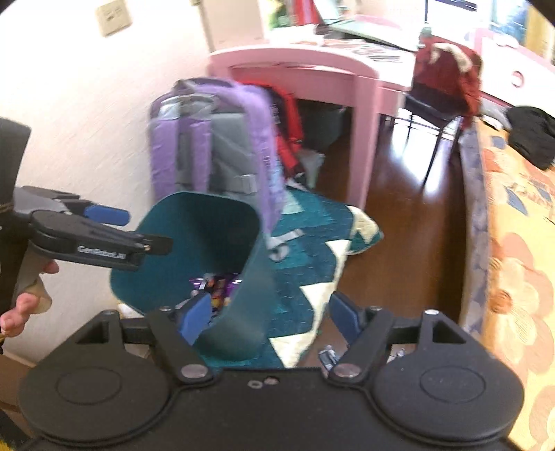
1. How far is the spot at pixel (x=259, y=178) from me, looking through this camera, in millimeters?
Around 556 millimeters.
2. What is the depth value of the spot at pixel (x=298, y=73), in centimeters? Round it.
Around 59 centimeters.
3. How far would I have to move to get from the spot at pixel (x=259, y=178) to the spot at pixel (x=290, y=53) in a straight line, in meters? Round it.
Around 0.34 meters.
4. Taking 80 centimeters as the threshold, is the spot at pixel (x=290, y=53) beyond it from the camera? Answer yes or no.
No.
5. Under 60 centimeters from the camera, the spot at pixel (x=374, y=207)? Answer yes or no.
No.
